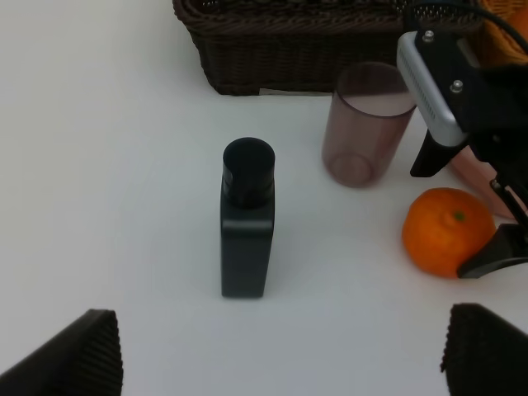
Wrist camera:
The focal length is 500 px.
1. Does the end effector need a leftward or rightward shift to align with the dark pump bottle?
Should be left.
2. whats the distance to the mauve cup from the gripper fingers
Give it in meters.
It's 0.288 m.
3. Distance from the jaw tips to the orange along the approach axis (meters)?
About 0.243 m along the axis.
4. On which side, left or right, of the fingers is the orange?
Right.
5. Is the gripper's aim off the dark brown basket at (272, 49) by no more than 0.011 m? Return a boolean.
False
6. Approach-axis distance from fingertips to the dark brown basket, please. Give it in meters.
0.389 m or so.
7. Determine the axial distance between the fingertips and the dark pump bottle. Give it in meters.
The dark pump bottle: 0.165 m.
